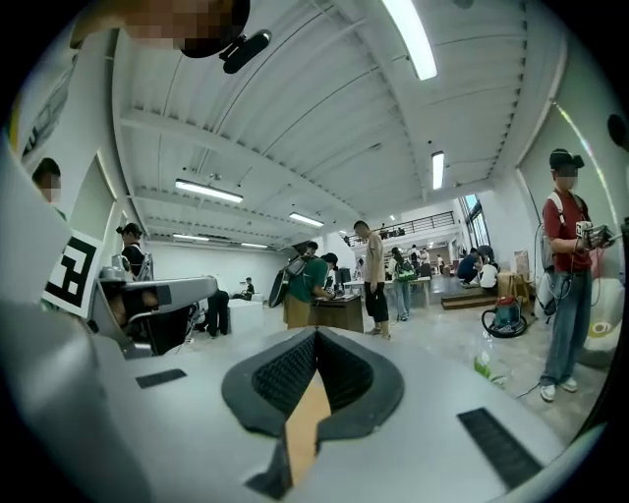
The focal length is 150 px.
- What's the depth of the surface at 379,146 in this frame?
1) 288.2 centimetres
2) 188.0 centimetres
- 2)
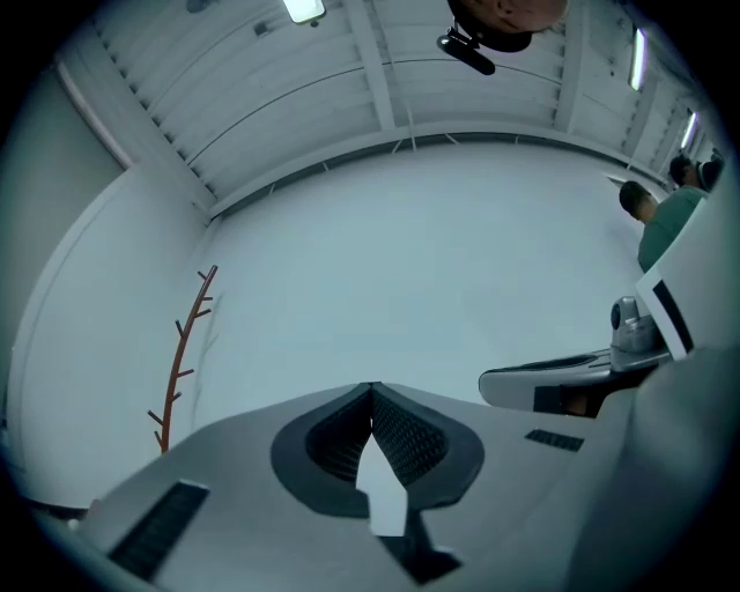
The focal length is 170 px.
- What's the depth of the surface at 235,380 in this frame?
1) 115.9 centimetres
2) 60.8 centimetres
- 2)
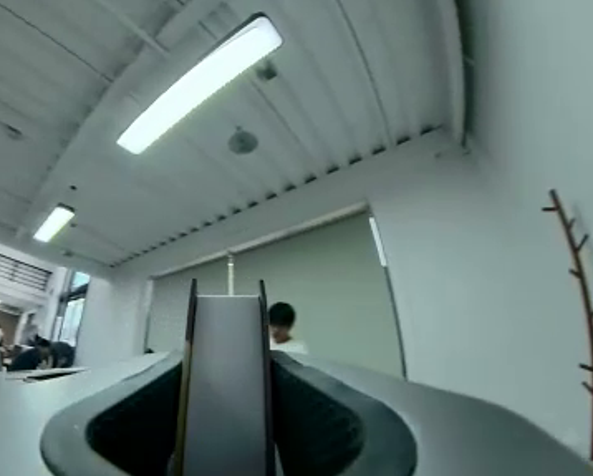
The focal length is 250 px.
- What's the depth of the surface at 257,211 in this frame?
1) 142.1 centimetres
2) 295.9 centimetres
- 2)
